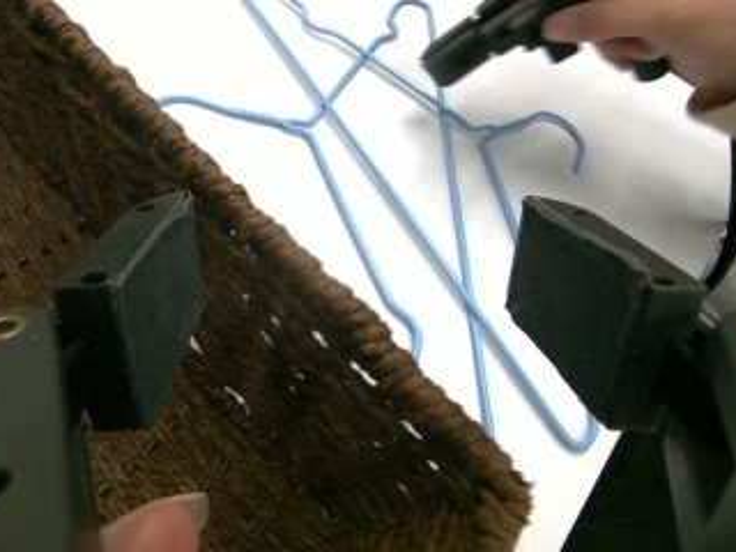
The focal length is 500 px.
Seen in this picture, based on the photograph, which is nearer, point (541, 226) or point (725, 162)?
point (541, 226)

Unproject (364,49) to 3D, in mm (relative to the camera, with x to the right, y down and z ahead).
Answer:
(-3, -175, 386)

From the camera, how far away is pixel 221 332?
0.17m

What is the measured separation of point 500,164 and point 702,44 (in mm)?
128

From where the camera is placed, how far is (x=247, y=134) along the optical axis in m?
0.30

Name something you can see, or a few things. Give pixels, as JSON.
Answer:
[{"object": "table hangers", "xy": [451, 196]}]

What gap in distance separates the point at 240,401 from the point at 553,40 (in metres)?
0.26

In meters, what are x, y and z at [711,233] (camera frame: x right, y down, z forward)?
(0.262, -0.033, 0.401)

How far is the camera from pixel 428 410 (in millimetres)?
109

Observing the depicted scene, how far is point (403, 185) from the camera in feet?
1.05

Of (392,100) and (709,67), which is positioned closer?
(709,67)

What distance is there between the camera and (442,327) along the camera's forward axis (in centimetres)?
27.2

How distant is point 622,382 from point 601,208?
1.065 ft

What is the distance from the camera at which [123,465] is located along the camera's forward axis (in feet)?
0.60

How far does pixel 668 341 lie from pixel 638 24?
255mm

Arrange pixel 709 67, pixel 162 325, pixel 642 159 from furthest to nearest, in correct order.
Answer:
pixel 642 159 → pixel 709 67 → pixel 162 325

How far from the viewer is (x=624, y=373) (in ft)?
0.28

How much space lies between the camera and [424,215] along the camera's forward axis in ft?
1.03
